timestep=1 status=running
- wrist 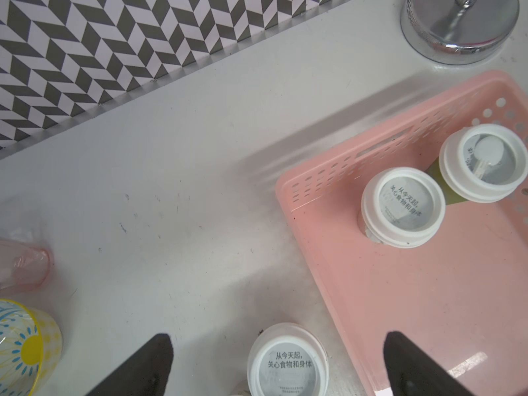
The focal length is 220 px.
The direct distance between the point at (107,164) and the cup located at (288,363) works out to 34.9cm.
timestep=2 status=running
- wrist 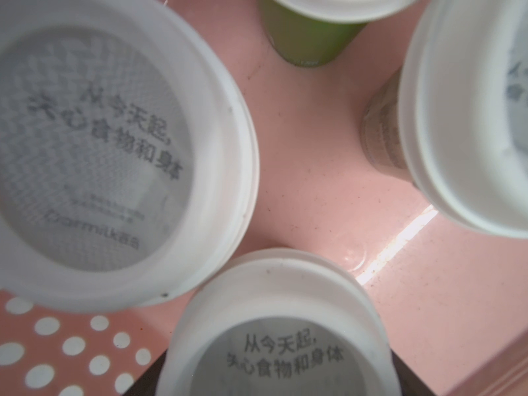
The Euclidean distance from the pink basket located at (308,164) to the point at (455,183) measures 7.2cm.
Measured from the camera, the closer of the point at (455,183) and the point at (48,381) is the point at (455,183).
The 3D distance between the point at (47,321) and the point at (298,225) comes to 13.0cm.
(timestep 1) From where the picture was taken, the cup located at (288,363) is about 18.7cm away.
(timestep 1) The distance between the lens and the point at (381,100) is 32.7cm.
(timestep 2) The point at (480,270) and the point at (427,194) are 11.5cm apart.
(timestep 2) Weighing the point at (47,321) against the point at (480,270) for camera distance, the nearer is the point at (47,321).
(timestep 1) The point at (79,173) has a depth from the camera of 33.6cm.
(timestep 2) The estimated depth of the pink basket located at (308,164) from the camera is 12.5cm.
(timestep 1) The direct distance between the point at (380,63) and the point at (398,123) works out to 17.3cm.
